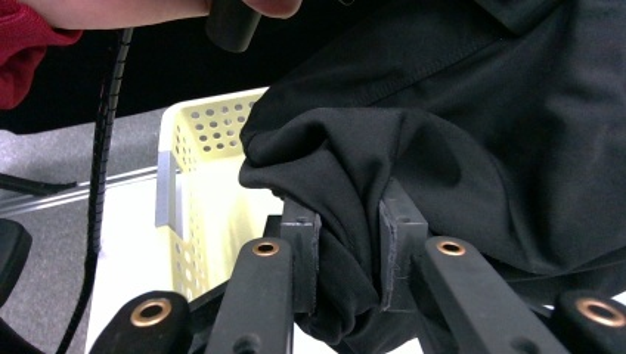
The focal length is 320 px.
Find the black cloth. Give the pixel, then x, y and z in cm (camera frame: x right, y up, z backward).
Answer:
[347,214], at (1.0, -1.1, -9.1)

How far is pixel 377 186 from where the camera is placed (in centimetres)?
9.4

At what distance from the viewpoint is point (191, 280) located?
0.241 meters

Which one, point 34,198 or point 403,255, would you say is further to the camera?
point 34,198

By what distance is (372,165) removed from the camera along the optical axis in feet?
0.313

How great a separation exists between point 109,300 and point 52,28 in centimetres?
22.7

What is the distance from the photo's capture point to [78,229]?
1.093m

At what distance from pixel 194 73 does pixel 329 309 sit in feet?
4.081

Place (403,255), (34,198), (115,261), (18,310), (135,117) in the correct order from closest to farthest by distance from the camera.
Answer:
(403,255) → (115,261) → (18,310) → (34,198) → (135,117)

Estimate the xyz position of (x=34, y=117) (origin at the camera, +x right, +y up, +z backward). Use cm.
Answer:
(-114.5, 24.5, -131.3)

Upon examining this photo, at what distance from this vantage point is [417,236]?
3.11 inches

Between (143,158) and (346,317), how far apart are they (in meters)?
1.395

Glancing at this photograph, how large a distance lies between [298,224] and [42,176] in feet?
5.203

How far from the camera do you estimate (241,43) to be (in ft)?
0.556

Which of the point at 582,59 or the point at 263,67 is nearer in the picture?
the point at 582,59

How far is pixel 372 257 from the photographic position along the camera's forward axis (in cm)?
9.1

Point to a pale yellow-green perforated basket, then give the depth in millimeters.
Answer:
(192, 157), 345 millimeters

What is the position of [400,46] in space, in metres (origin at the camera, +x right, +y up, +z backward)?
(0.038, 0.056, -0.136)

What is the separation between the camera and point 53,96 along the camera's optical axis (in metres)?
1.242
